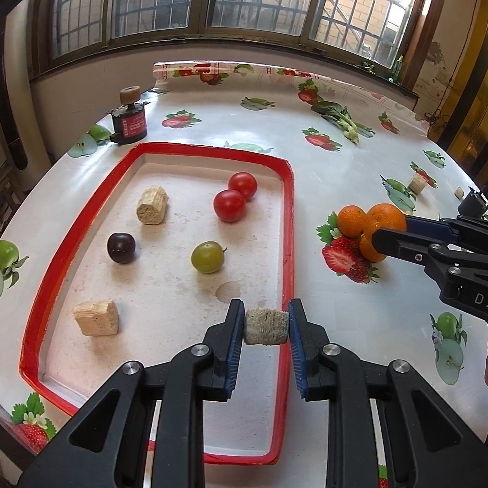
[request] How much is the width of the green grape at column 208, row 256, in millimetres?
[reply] 27 millimetres, roughly.
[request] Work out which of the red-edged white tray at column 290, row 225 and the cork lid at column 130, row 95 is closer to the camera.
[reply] The red-edged white tray sits closer.
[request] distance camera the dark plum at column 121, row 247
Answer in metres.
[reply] Maybe 0.169 metres.
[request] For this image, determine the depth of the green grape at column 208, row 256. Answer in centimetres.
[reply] Close to 18.0 centimetres.
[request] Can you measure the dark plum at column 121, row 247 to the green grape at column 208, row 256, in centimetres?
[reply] Roughly 7.7 centimetres in a straight line.
